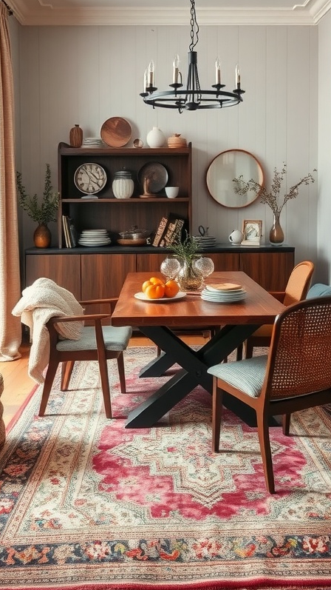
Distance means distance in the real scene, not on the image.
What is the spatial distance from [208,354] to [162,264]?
607 millimetres

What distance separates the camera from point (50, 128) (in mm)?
5888

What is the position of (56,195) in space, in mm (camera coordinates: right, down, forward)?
(-1010, -925, 5780)

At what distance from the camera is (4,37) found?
4.97 metres

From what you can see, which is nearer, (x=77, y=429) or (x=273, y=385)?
(x=273, y=385)

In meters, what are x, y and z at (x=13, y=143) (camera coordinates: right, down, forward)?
(-1.26, -1.26, 5.16)

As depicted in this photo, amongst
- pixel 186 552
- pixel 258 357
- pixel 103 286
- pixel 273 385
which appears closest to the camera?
pixel 186 552

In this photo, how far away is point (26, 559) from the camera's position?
7.16 ft

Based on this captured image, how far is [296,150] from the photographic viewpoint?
19.5 feet

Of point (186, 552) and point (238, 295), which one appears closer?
point (186, 552)

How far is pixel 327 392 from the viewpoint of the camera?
2800 mm

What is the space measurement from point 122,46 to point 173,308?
357 centimetres

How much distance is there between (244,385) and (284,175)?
3659 millimetres

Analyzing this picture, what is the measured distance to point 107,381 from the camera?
354 cm

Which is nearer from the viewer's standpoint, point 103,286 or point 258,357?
point 258,357

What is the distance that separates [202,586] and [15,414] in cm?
193

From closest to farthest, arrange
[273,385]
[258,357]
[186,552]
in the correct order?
[186,552], [273,385], [258,357]

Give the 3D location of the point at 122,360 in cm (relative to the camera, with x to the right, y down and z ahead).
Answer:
(-27, 42, 399)

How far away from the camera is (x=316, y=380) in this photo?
2.71 m

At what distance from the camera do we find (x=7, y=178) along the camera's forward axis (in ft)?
16.6

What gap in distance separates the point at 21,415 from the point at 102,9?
152 inches

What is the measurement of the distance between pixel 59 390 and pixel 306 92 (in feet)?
12.1

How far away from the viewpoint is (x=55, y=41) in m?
5.78
